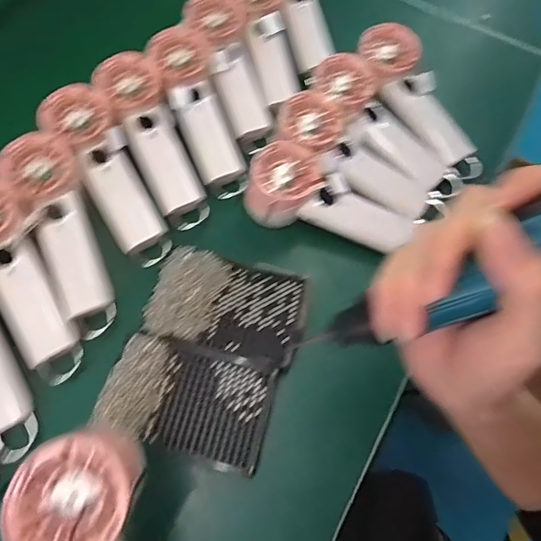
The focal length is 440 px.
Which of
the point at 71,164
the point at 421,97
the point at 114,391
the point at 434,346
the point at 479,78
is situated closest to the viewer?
the point at 434,346

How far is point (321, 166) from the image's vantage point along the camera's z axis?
42.3 cm

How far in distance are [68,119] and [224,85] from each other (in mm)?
167

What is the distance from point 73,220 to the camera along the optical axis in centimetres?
40.9

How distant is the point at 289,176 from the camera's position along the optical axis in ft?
1.385

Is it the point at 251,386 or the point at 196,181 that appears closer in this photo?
the point at 251,386

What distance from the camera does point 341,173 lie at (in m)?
0.427

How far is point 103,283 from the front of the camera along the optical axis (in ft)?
1.342

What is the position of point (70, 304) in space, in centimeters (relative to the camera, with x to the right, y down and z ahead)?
(-17.8, 3.1, 39.6)

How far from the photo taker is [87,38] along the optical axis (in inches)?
26.45

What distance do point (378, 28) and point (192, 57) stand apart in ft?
0.673

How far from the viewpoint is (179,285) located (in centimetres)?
40.2

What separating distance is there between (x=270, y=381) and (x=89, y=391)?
0.537 ft

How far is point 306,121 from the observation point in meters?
0.444

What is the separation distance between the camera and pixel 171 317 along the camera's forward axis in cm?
39.2

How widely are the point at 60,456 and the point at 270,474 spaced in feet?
0.790

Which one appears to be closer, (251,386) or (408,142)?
(251,386)

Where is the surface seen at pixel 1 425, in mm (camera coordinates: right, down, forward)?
(-217, 125, 359)

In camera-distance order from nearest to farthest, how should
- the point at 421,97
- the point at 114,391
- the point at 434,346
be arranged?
the point at 434,346
the point at 114,391
the point at 421,97

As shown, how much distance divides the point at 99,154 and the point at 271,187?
0.578 feet

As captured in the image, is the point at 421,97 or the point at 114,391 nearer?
the point at 114,391

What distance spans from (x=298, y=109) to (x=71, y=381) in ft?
1.106

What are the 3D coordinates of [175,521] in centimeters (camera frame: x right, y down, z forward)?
(-8.3, 21.9, 38.8)
